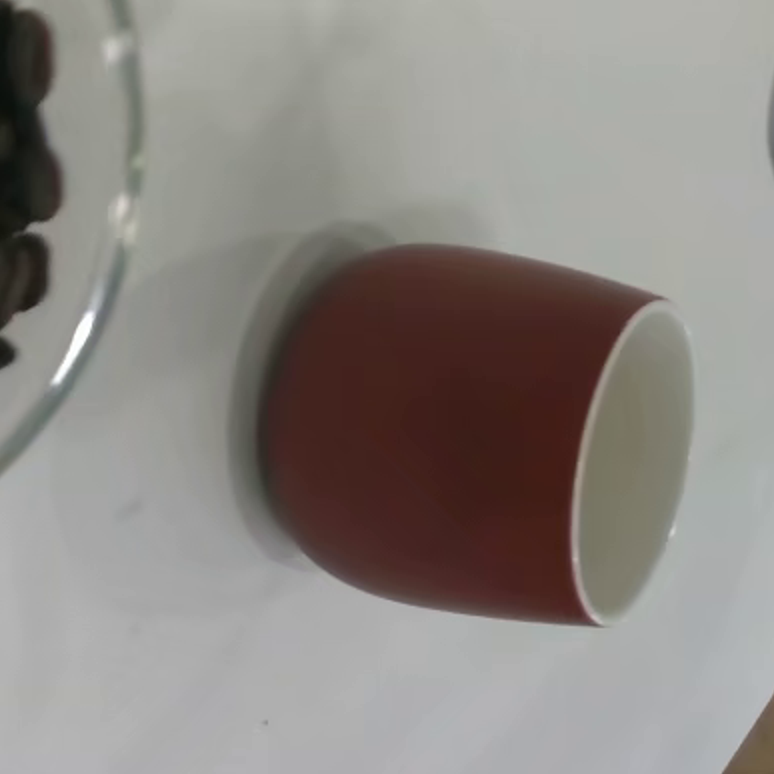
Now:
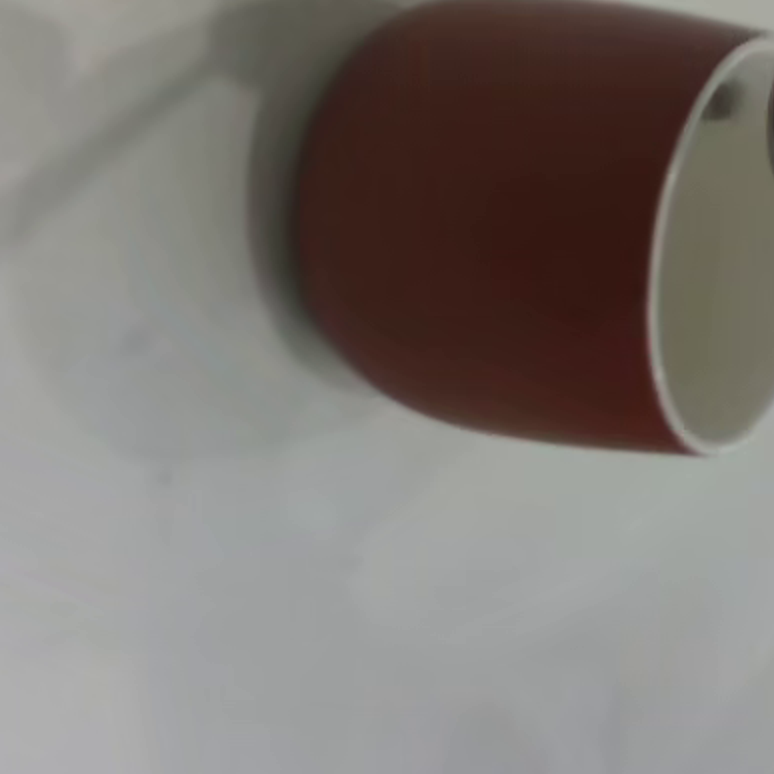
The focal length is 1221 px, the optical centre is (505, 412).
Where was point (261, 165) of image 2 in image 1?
[244, 365]
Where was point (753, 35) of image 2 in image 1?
[651, 301]
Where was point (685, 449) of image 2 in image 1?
[590, 618]
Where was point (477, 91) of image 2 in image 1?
[440, 323]
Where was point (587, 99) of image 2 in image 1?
[531, 337]
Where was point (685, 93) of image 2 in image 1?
[606, 339]
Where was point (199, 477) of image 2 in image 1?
[162, 628]
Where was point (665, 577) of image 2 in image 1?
[513, 760]
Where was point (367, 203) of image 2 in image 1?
[341, 403]
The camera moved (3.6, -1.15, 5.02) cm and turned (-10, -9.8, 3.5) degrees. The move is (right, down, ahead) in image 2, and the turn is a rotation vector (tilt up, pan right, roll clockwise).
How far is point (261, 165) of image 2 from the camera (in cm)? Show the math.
In image 1: (244, 365)
Lens distortion: small
Without the rotation = (244, 365) rotated by (10, 9.8, -3.5) degrees = (445, 161)
Parallax in x = 445 − 261 = 184 px
Pixels from centre = 445 − 505 = -60 px
Depth = (focal length × move right − pixels from centre × move ahead) / parallax = (1221 × 3.6 − (-60) × 5.02) / 184 = (4395.6 − (-301.2)) / 184 = 4696.8 / 184 = 25.5 cm
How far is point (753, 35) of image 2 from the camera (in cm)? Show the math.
In image 1: (651, 301)
Lens distortion: small
Without the rotation = (651, 301) rotated by (10, 9.8, -3.5) degrees = (864, 56)
Parallax in x = 864 − 753 = 111 px
Pixels from centre = 864 − 505 = 359 px
Depth = (focal length × move right − pixels from centre × move ahead) / parallax = (1221 × 3.6 − 359 × 5.02) / 111 = (4395.6 − 1802.18) / 111 = 2593.42 / 111 = 23.4 cm
